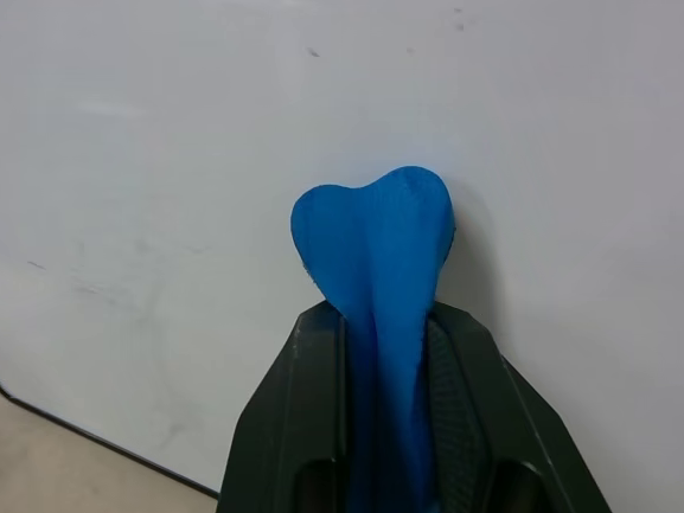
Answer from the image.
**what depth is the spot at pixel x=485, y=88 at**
95 mm

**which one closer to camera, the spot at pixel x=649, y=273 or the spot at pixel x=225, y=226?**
the spot at pixel x=649, y=273

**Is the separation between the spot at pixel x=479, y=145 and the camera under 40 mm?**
no

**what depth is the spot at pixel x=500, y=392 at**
68 mm

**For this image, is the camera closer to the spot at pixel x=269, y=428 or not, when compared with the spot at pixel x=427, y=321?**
yes

